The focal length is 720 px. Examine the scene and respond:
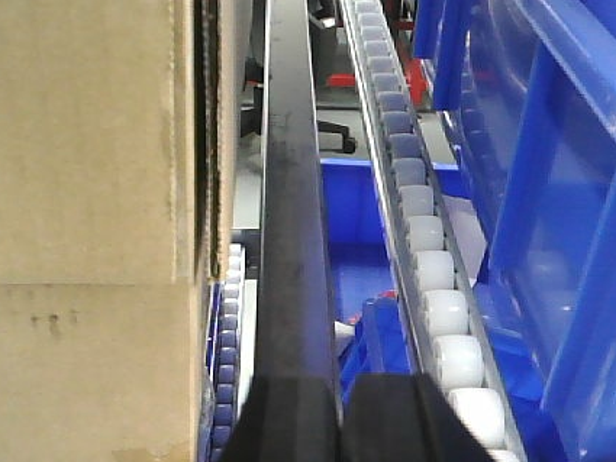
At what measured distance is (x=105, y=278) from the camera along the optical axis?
0.677ft

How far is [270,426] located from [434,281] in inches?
12.81

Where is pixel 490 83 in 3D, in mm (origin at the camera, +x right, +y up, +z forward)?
(120, 97, 469)

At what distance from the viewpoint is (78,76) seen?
0.547 feet

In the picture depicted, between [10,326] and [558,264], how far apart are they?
0.234 m

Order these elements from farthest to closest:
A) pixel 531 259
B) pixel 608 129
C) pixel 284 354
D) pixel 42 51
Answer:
pixel 531 259 > pixel 284 354 > pixel 608 129 > pixel 42 51

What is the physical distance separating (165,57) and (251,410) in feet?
0.316

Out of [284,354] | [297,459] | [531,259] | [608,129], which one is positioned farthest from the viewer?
[531,259]

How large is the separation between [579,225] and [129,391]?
19.5 centimetres

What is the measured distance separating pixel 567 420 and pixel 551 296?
5.8cm

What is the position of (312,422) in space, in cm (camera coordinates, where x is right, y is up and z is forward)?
(0.1, -2.5, 9.5)

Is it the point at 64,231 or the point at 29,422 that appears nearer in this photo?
the point at 64,231

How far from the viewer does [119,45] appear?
0.164 metres

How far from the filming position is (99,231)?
193mm

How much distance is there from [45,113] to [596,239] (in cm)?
19.9

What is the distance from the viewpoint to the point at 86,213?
0.189 metres

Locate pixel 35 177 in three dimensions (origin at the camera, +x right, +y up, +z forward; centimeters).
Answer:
(-6.7, 1.3, 18.0)

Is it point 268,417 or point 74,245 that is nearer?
point 268,417

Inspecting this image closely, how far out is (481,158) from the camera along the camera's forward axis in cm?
49.1

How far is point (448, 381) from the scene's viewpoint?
0.352m

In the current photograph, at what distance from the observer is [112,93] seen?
0.169 meters

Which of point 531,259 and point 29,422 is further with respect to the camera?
point 531,259

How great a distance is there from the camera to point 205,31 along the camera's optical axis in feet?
0.585
